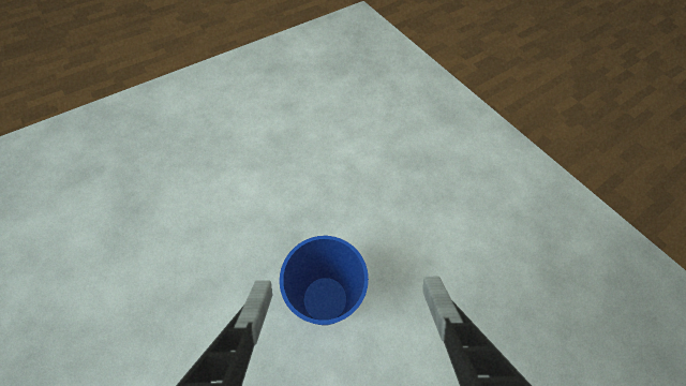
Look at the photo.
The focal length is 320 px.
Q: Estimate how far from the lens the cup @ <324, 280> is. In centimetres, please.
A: 32.7
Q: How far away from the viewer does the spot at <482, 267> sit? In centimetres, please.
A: 34.4
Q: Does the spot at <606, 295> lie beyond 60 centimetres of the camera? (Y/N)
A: N
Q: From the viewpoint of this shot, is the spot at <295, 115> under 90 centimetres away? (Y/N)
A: Y
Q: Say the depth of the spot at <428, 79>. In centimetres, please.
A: 48.3
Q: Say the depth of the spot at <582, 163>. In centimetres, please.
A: 134.8
